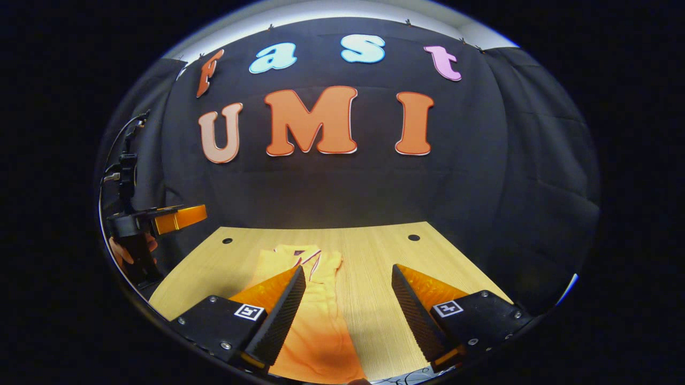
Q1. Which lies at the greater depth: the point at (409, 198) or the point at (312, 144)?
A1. The point at (409, 198)

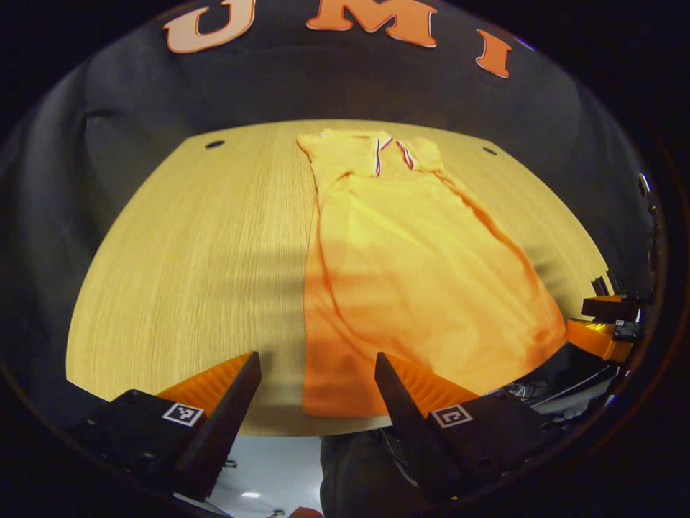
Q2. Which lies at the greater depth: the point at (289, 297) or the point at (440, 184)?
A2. The point at (440, 184)

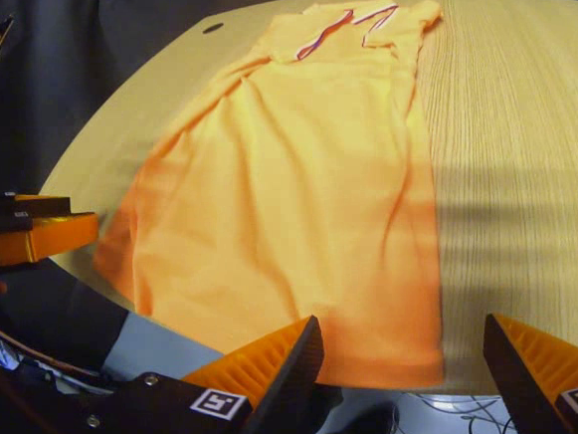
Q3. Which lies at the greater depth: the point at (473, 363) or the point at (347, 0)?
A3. The point at (347, 0)

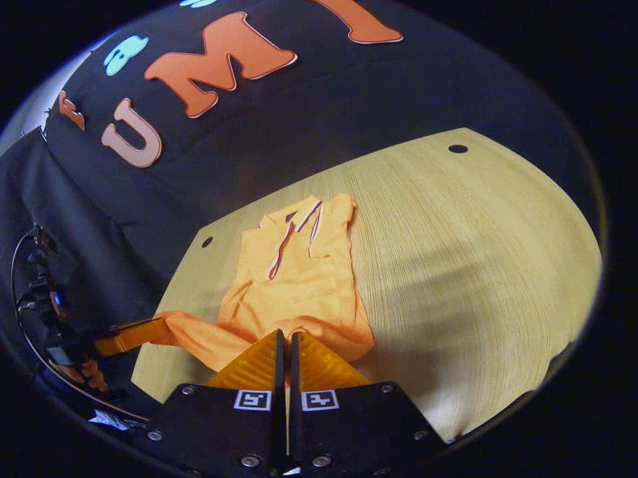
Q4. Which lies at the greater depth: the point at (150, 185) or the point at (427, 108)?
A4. The point at (150, 185)

